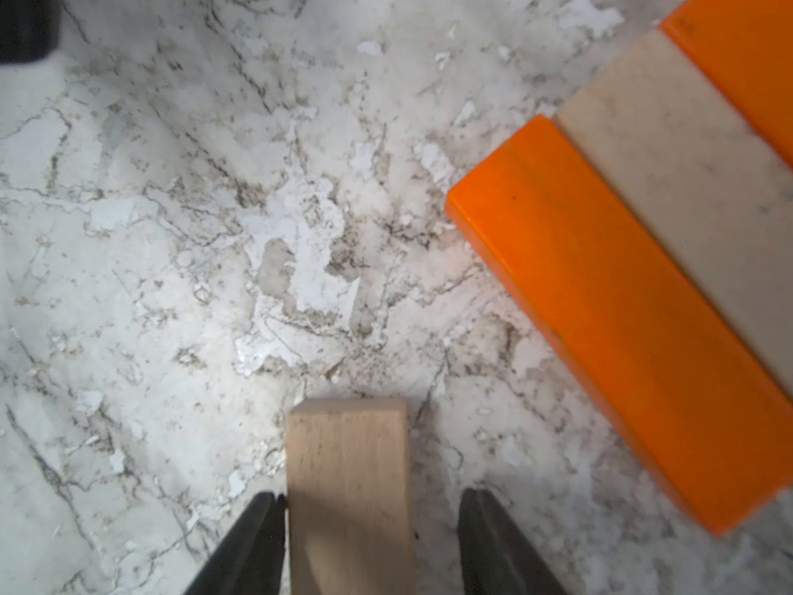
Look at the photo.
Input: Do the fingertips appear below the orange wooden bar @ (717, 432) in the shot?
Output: Yes.
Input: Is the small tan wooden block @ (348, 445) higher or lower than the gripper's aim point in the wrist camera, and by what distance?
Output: 2.1 centimeters up.
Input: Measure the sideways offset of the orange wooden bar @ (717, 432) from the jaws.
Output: 7.2 centimeters to the right.
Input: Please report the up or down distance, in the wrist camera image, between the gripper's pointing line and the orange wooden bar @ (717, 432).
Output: 2.8 centimeters up.
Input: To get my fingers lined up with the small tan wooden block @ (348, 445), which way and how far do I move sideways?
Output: 0.3 centimeters to the left.
